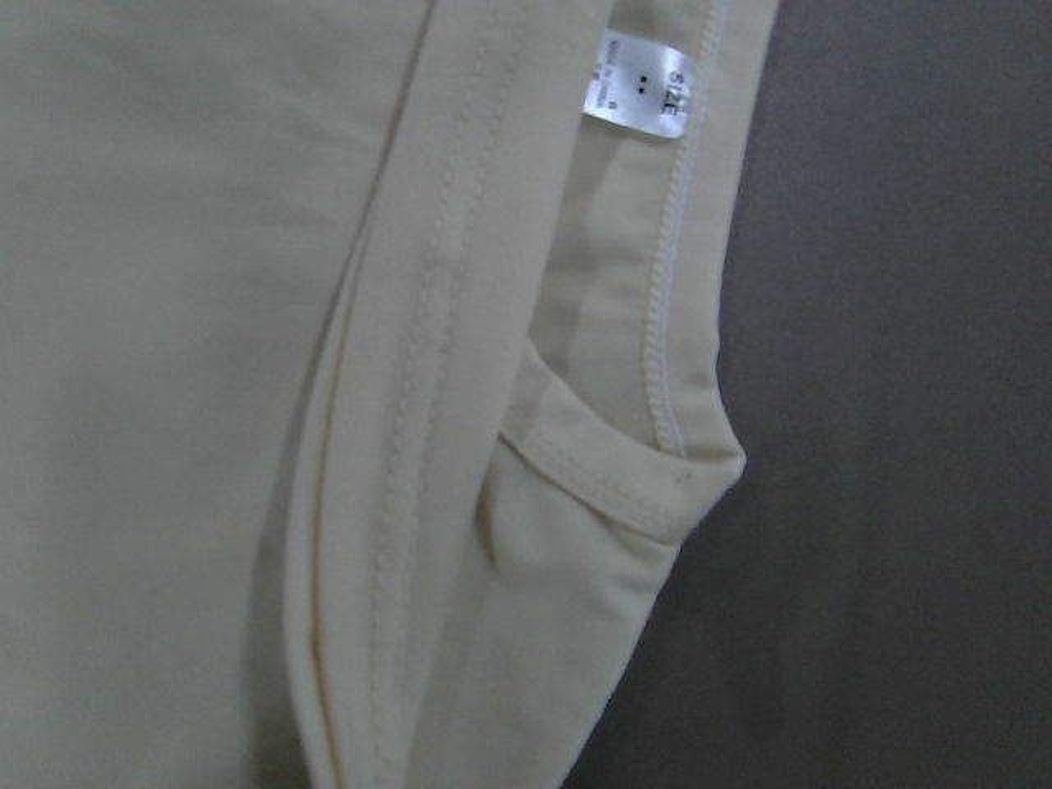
Does the small white label stretch wider than 5 cm? (Y/N) -> N
Compute the depth of the small white label in camera coordinates. -> 17.0 cm
